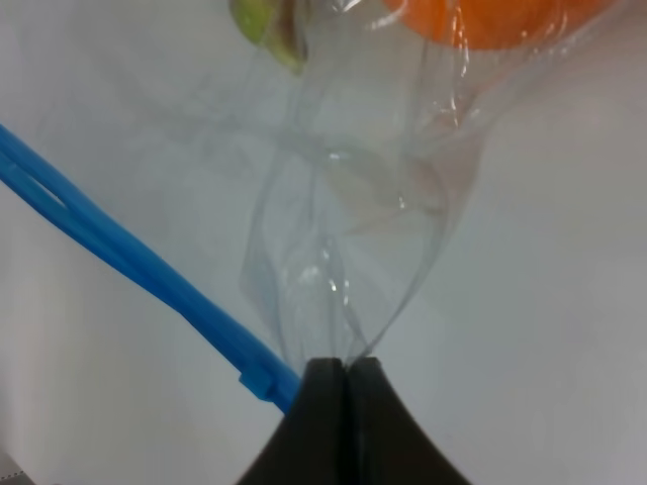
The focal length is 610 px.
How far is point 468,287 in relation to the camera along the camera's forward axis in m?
0.236

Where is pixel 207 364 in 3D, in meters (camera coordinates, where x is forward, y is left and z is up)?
(0.339, 0.063, -0.066)

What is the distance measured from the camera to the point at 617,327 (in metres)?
0.199

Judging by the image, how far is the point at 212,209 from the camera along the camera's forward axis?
0.337m

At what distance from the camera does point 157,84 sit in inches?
14.52

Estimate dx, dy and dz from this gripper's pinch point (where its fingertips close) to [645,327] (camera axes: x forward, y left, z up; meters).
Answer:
(0.072, -0.096, 0.005)

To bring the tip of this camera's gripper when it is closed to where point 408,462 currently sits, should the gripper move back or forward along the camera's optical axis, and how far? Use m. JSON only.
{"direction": "back", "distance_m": 0.039}

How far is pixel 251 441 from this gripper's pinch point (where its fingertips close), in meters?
0.212

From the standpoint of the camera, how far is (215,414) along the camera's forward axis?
0.335 metres

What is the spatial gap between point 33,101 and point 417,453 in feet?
1.539

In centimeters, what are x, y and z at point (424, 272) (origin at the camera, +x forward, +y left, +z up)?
(25.1, -4.2, -1.1)

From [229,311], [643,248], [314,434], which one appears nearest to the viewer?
[314,434]

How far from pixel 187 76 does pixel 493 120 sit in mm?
193

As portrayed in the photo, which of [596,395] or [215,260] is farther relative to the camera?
[215,260]

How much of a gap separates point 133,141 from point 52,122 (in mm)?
104

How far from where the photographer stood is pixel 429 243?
25.0 cm

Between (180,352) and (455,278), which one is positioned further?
(180,352)

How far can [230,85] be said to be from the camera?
325 mm

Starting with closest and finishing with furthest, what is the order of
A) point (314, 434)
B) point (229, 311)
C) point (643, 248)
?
1. point (314, 434)
2. point (643, 248)
3. point (229, 311)

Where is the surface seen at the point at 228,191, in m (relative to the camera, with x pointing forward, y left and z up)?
(0.328, 0.050, 0.030)

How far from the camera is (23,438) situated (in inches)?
19.11

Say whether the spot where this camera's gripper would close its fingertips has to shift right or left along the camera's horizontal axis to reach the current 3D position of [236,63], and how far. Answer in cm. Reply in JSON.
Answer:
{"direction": "left", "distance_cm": 4.9}

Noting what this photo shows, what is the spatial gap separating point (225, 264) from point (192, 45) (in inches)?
4.95

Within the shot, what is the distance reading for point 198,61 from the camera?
34.2 cm

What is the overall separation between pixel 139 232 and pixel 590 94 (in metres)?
0.274

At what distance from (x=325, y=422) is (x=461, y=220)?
6.32 inches

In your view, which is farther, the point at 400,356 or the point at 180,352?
the point at 180,352
